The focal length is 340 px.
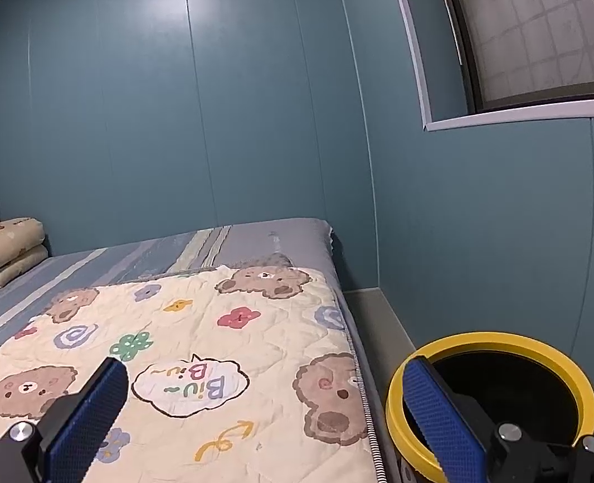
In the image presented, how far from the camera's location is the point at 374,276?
1.964 m

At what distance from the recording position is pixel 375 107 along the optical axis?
150.6 centimetres

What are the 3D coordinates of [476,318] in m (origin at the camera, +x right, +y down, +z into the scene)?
(0.465, 0.189, 0.782)

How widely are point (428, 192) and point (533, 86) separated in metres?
0.501

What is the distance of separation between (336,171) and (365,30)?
76.7 cm

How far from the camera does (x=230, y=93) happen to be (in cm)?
169.4

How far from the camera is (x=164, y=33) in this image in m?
1.589

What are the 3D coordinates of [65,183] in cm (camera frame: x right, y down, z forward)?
(-143.3, -38.9, 177.0)

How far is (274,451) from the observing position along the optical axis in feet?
1.073

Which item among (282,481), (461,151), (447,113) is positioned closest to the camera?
(282,481)

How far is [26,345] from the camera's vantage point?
2.004 ft

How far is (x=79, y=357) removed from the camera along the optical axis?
22.41 inches

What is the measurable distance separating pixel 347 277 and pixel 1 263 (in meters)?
1.994

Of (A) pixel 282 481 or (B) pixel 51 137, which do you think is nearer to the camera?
(A) pixel 282 481

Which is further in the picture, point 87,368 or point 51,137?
point 51,137

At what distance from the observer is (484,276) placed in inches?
28.84

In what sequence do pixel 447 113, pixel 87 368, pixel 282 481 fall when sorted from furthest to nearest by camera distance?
1. pixel 447 113
2. pixel 87 368
3. pixel 282 481

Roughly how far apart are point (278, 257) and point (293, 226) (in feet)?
2.136

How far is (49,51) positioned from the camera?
154.8 centimetres

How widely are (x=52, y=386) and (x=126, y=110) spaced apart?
1678 mm

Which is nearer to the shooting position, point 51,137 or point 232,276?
point 232,276

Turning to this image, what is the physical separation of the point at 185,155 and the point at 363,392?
165.4 centimetres

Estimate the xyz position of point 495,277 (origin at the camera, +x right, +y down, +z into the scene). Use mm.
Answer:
(452, 74, 681)
